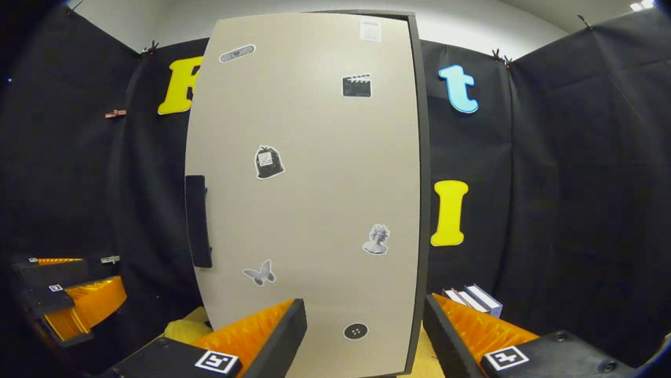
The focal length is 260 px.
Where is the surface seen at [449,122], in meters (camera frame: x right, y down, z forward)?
(0.170, -0.114, 0.339)

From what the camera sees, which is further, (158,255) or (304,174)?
(158,255)

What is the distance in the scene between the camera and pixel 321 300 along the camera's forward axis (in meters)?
0.12

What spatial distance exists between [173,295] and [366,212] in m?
0.44

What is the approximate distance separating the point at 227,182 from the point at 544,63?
18.14 inches

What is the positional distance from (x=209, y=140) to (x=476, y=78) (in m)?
0.42

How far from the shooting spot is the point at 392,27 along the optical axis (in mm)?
125

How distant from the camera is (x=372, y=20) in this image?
0.12m

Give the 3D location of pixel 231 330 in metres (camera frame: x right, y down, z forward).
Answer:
(-0.050, 0.073, 0.091)

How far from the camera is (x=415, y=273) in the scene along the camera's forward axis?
12.7cm

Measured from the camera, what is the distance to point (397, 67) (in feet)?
0.41

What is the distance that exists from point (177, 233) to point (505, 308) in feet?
1.91

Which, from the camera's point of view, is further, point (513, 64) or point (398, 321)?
point (513, 64)

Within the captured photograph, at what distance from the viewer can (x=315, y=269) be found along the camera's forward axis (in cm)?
12.5

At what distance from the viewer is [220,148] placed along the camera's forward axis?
12.0cm

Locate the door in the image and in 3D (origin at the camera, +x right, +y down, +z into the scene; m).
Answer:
(311, 196), at (-0.012, 0.004, 0.124)

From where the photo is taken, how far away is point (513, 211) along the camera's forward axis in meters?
0.33

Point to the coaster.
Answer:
(186,330)
